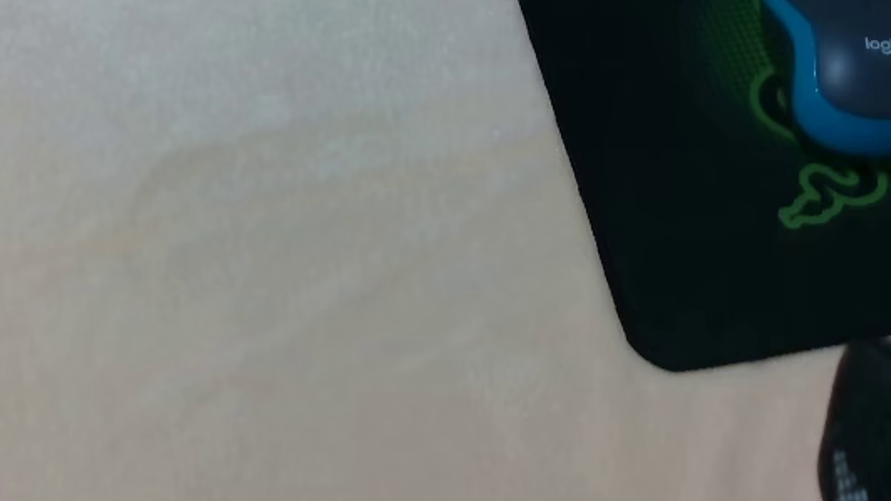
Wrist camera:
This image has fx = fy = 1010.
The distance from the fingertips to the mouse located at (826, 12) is 339 mm.
